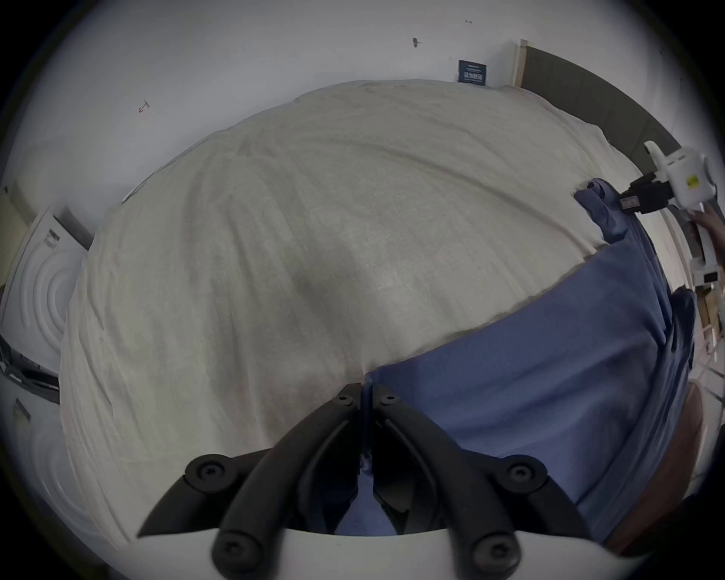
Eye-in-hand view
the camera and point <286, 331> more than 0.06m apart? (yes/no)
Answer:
yes
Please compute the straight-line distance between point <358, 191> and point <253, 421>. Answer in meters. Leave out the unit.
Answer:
0.211
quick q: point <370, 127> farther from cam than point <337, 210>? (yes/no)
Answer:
yes
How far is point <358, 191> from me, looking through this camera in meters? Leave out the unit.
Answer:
0.196
